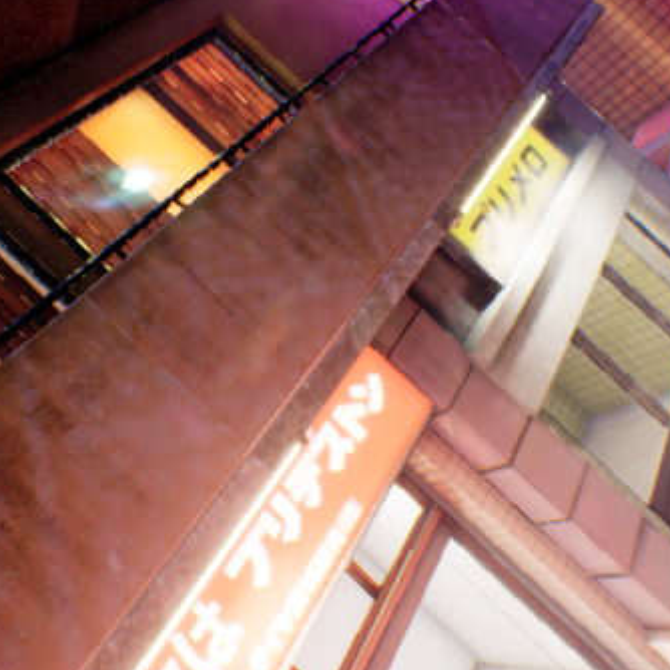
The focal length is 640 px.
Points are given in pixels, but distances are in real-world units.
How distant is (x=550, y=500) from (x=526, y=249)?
215 centimetres

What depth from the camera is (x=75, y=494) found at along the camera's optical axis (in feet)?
8.56

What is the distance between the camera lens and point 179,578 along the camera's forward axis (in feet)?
8.95

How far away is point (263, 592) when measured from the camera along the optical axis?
12.7 feet

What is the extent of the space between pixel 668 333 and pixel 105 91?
5.84 metres

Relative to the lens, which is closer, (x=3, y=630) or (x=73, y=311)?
(x=3, y=630)

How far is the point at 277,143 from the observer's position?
149 inches

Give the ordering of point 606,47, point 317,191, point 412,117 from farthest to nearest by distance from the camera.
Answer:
point 606,47 → point 412,117 → point 317,191

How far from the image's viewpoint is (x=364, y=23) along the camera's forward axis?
673 centimetres

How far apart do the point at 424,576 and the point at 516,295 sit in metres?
2.31

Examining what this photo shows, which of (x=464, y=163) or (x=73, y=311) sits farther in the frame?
(x=464, y=163)

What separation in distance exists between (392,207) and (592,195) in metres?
3.54

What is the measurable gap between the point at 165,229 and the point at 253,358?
0.80 meters

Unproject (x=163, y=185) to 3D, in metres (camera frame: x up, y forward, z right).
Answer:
(1.37, 5.57, -1.57)

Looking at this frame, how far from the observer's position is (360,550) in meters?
7.95

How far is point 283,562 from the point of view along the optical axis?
3.99 metres

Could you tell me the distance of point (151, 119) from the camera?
5.76m

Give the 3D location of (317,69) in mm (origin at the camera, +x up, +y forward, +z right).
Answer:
(2664, 6129, -184)

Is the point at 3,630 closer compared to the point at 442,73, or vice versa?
the point at 3,630

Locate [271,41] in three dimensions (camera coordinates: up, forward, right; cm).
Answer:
(290, 597, -63)

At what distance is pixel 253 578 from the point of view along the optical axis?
12.7ft

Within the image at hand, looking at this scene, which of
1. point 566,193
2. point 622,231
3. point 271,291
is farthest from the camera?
point 622,231

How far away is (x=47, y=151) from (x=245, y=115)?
194 cm
